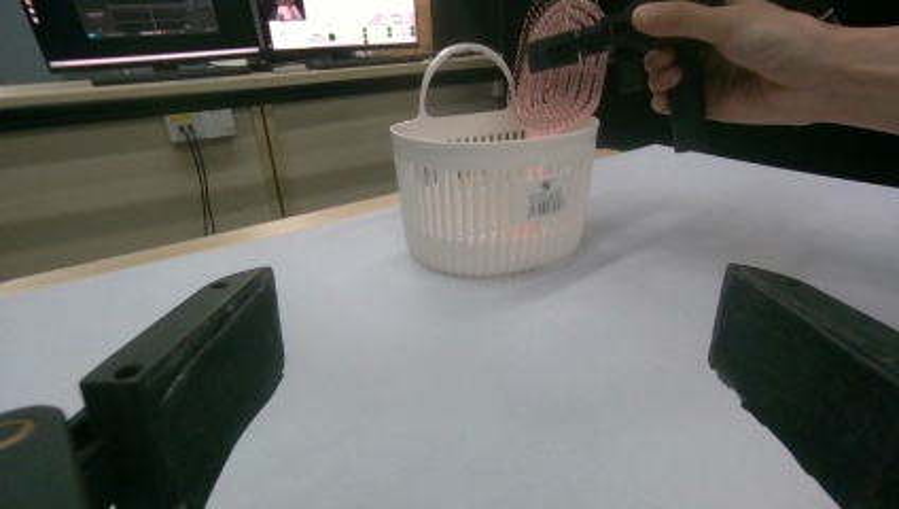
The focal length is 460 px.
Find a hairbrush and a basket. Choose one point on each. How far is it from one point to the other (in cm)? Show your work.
Hairbrush: pixel (562, 79), depth ≈ 35.9 cm
Basket: pixel (492, 196), depth ≈ 30.5 cm
Offset in the image plane ≈ 11.5 cm
Depth offset = 35.9 − 30.5 = 5.4 cm
Total distance = √(offset in the image plane² + depth offset²) = √(11.5² + 5.4²) = 12.7 cm
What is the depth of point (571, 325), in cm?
28.2
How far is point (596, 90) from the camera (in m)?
0.361
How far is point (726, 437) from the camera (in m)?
0.201
